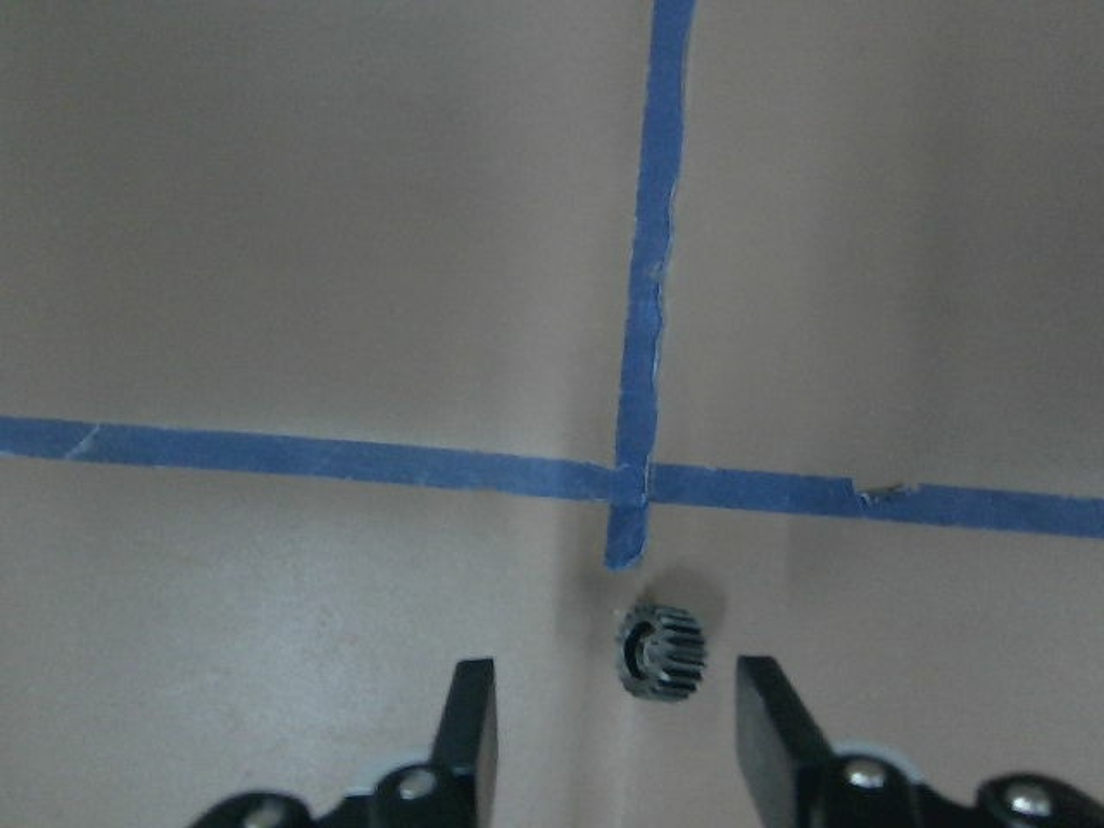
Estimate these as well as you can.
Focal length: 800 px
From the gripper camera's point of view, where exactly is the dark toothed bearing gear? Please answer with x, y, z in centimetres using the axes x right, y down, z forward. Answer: (2.6, 5.6, 19.8)
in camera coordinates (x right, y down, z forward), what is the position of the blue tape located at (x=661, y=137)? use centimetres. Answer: (2.6, -6.8, 19.7)
